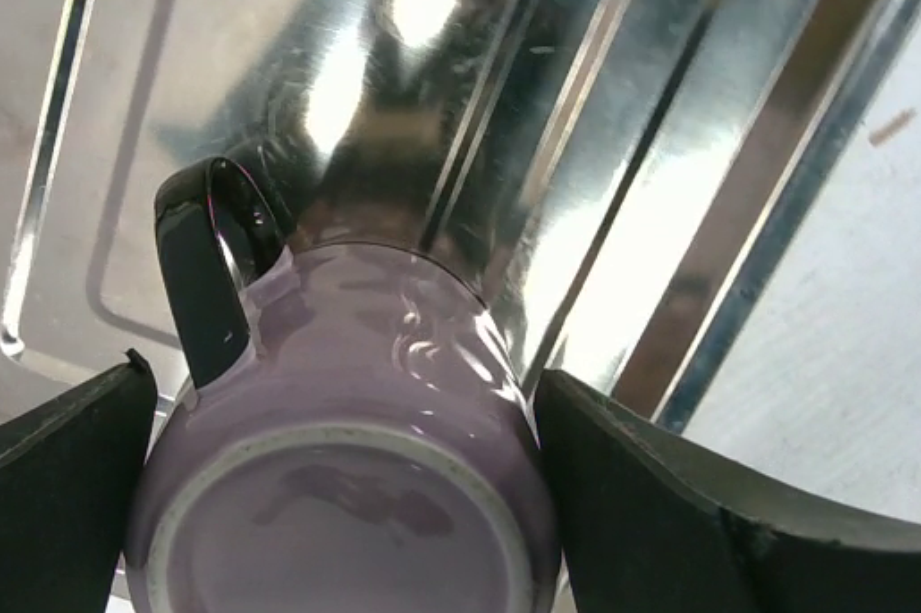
Operator: In a top-to-bottom list of what's in the photo, would the black handle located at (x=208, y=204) be placed ahead of the purple mug?
[a] no
[b] yes
Robot: [b]
Operator: Which side of the black handle do I nudge, right or left, so it ends up closer to the middle of the image?
[a] left
[b] right
Robot: [a]
Operator: Starting from the centre of the picture, which direction leads away from the black handle, right or left?
[a] left
[b] right
Robot: [b]
Operator: If you slide a sheet of paper down over the printed photo from its top edge, which of the purple mug or the black handle gets hidden first?
[a] the black handle
[b] the purple mug
Robot: [a]
